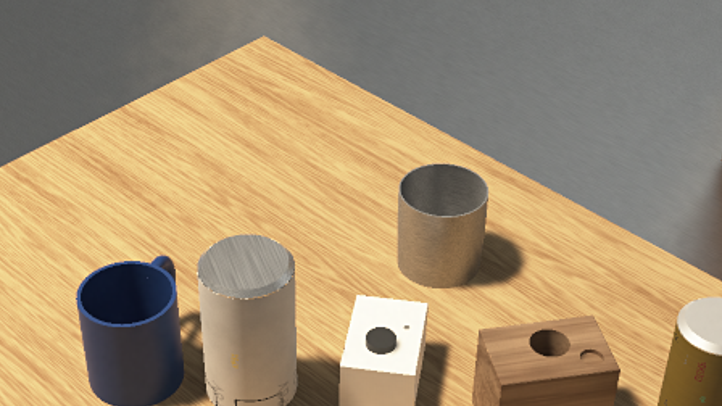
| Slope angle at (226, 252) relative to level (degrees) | 0 |
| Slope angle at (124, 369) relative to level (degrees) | 90 |
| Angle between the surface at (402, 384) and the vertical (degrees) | 0 |
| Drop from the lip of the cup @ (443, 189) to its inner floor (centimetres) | 7.0 |
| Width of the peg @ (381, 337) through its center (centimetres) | 2.2 |
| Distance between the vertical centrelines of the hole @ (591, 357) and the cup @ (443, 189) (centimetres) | 20.4 |
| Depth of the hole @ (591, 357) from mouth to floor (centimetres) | 0.4 |
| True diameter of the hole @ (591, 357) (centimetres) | 1.6 |
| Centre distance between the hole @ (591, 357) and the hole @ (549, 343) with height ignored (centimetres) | 3.0 |
